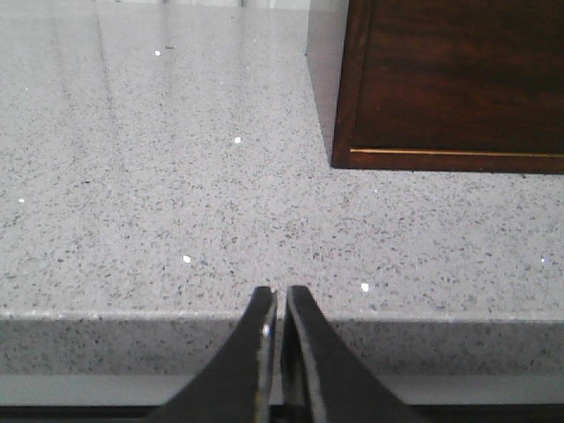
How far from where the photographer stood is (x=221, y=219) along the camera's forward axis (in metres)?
0.237

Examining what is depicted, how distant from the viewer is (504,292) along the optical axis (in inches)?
7.86

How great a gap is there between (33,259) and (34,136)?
140 mm

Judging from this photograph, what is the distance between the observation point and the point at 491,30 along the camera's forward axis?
0.785ft

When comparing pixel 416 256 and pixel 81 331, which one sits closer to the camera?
pixel 81 331

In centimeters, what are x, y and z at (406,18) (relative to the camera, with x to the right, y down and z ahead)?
(6.7, -9.5, 23.8)

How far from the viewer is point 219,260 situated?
0.692 feet

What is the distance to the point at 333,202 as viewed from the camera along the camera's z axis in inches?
10.04

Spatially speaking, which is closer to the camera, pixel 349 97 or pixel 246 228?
pixel 246 228

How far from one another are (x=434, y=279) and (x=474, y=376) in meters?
0.045

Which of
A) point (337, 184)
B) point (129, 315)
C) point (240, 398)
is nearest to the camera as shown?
point (240, 398)

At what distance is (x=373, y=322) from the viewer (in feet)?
0.604

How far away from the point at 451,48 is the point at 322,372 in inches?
8.86

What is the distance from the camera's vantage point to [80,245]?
216 millimetres

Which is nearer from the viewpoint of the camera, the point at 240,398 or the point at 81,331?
the point at 240,398

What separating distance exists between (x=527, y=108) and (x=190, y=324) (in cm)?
22.8

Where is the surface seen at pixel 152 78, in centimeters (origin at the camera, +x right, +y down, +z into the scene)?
(-12.5, -11.1, 42.1)

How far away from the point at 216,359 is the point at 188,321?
11.6cm

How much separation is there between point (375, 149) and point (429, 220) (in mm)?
62

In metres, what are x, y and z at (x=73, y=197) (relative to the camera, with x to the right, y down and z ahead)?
(-0.119, 0.002, 0.250)

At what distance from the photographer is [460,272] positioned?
209 millimetres

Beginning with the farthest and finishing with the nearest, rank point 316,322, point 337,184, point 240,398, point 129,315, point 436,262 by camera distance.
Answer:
point 337,184
point 436,262
point 129,315
point 316,322
point 240,398

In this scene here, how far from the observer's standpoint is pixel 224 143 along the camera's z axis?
1.029 feet
